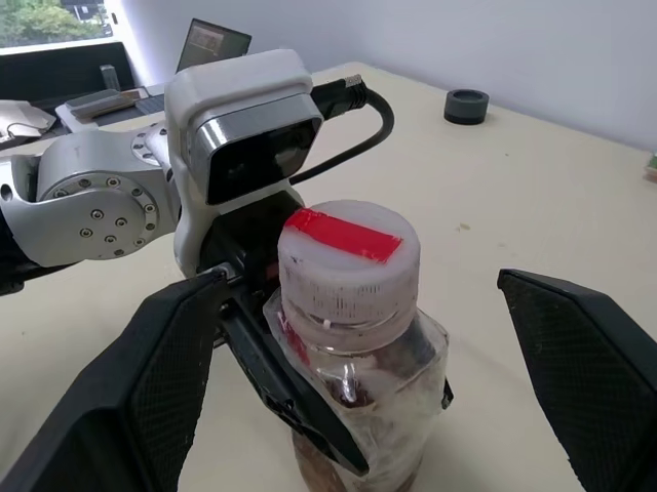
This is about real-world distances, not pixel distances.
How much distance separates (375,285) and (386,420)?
0.054 meters

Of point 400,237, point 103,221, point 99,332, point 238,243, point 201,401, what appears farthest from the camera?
point 99,332

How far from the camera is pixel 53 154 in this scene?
216 millimetres

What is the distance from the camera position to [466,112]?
628 mm

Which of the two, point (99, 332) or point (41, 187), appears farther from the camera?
point (99, 332)

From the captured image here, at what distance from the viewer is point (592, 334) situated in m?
0.069

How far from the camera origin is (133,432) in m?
0.058

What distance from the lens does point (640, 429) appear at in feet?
0.197

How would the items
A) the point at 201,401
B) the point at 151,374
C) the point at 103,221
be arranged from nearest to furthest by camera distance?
the point at 151,374, the point at 201,401, the point at 103,221

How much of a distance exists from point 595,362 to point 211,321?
0.244ft

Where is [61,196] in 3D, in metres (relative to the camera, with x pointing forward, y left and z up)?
(0.204, 0.134, 0.025)

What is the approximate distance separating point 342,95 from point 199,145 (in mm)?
68

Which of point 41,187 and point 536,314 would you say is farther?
point 41,187

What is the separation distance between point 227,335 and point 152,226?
0.115 meters

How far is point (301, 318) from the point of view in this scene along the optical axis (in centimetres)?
12.5

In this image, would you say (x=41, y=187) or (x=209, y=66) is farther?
(x=41, y=187)

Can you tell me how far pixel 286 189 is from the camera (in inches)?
7.52

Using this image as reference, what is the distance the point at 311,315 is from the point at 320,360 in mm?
18

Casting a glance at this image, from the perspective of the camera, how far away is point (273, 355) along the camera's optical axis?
0.455 feet

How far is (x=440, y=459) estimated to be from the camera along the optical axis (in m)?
0.234

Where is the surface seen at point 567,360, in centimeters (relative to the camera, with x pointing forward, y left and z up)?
(7.6, -4.6, -2.2)

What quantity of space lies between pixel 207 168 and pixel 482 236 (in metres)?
0.337

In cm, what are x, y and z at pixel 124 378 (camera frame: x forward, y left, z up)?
(5.9, 2.9, -2.0)
